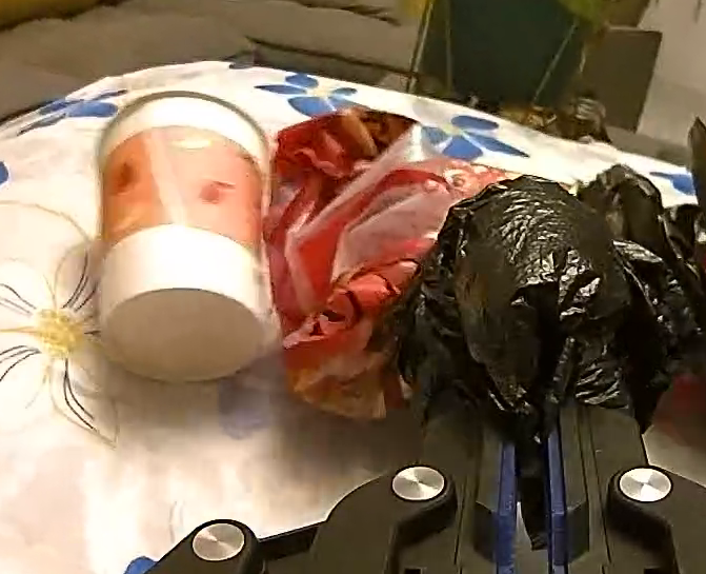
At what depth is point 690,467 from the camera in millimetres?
198

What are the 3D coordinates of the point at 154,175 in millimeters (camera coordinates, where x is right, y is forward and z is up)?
(-67, 204, 34)

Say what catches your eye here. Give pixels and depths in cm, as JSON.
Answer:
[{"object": "white-and-pink cup", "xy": [187, 238], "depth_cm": 19.1}, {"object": "red plastic bag", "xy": [350, 249], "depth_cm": 18.9}, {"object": "crumpled black plastic bag", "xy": [529, 291], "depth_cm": 9.5}]

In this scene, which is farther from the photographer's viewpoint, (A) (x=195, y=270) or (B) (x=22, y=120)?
(B) (x=22, y=120)

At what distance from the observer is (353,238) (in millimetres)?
189

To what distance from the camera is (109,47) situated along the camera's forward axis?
1.192 meters

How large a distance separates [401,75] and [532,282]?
4.832 ft

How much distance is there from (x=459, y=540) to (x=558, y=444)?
2.2 cm

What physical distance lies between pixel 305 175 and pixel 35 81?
0.913 metres

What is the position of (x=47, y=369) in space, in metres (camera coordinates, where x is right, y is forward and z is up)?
(-0.106, 0.200, -0.030)

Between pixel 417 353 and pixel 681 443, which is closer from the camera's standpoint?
pixel 417 353

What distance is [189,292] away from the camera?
0.183 meters

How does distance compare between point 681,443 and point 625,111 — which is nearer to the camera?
point 681,443

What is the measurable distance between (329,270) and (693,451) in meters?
0.144

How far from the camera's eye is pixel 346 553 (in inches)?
2.86

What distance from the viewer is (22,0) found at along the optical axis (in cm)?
125.3

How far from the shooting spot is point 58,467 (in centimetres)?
17.2

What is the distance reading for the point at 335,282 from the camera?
0.185 meters
